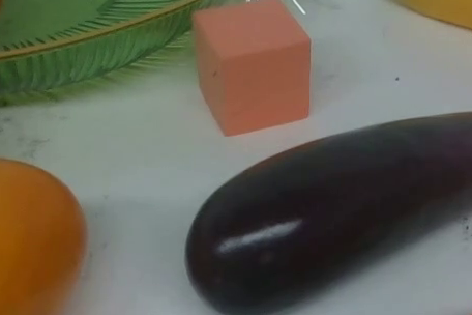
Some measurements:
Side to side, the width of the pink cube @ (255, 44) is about 0.04 metres.
